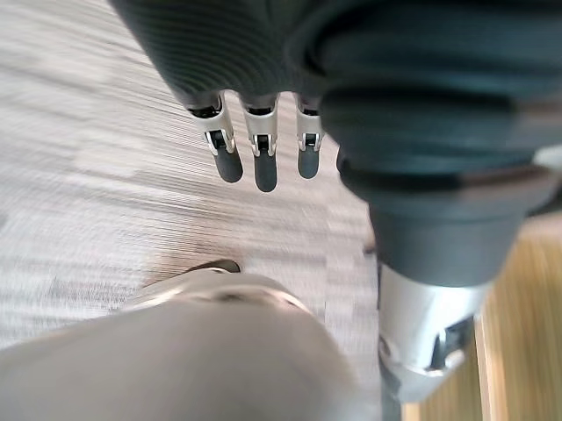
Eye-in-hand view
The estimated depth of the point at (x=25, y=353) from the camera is 4.1 inches.
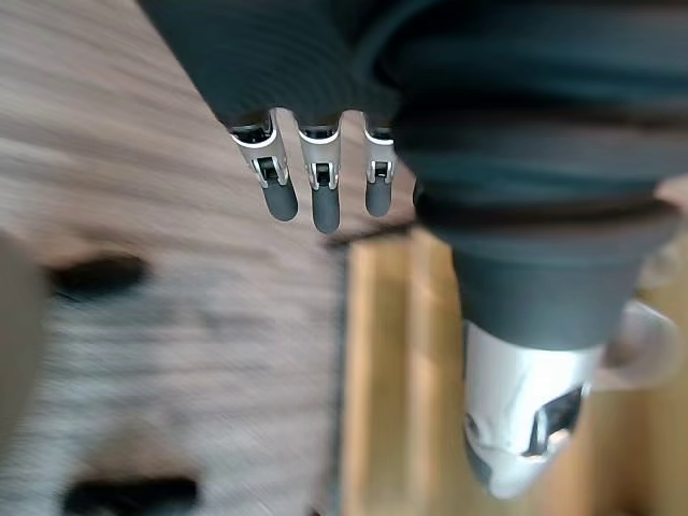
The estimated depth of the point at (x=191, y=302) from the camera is 21.6 inches.
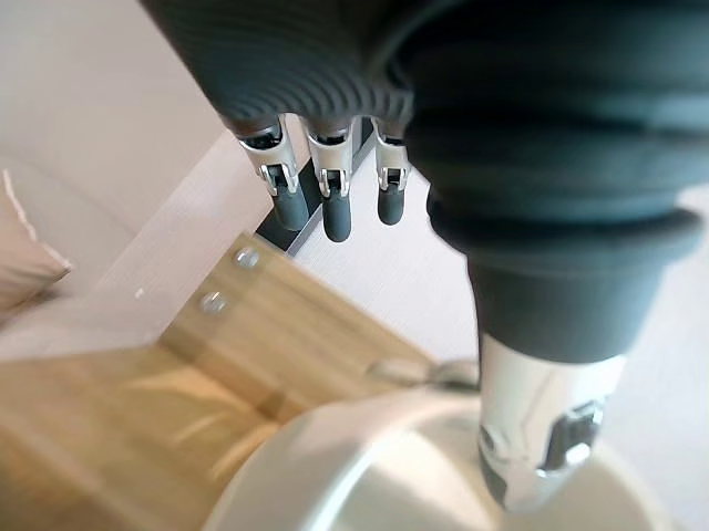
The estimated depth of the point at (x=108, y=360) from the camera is 5.0 inches.
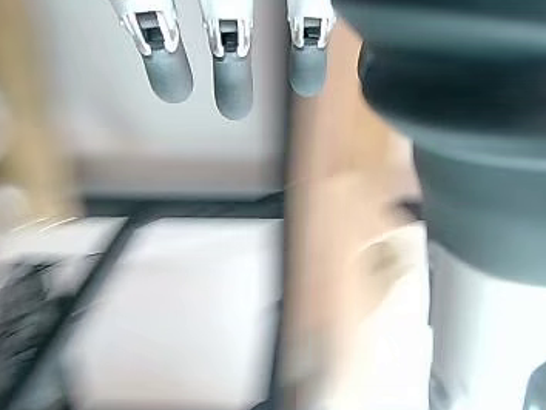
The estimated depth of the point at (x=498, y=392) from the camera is 3.2 inches.
